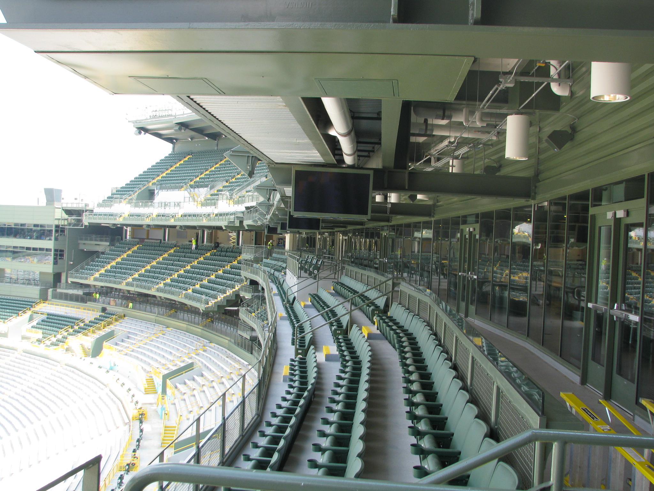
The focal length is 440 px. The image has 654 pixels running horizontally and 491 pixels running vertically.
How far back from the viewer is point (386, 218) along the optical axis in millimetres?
15430

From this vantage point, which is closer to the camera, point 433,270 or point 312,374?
point 312,374

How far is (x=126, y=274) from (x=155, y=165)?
58.7 feet

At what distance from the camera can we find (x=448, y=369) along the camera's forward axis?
4.72 meters

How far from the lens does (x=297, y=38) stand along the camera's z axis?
73.5 inches

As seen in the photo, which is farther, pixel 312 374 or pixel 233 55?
pixel 312 374

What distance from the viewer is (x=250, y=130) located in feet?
16.8

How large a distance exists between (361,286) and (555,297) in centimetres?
735

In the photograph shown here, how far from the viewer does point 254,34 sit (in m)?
1.87

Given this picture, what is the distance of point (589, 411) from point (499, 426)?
101cm

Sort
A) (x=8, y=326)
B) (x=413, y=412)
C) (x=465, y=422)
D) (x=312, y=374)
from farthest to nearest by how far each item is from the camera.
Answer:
(x=8, y=326) → (x=312, y=374) → (x=413, y=412) → (x=465, y=422)

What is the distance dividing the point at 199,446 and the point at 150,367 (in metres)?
18.2

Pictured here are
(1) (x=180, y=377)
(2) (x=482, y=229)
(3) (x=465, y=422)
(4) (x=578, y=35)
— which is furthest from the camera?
(1) (x=180, y=377)

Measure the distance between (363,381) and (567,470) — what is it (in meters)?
3.29

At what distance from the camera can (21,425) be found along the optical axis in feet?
57.6

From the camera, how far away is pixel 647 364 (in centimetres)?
443

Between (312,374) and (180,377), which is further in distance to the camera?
(180,377)

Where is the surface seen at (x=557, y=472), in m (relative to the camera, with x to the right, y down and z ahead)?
(0.99, 0.97, 1.88)

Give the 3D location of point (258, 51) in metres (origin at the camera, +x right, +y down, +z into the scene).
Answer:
(-0.31, -0.88, 2.00)

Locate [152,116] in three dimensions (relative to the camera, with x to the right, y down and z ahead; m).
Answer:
(-17.70, -13.04, 44.53)

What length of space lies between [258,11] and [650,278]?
4.49 m

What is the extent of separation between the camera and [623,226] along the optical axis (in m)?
4.96

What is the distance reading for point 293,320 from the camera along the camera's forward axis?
1176cm
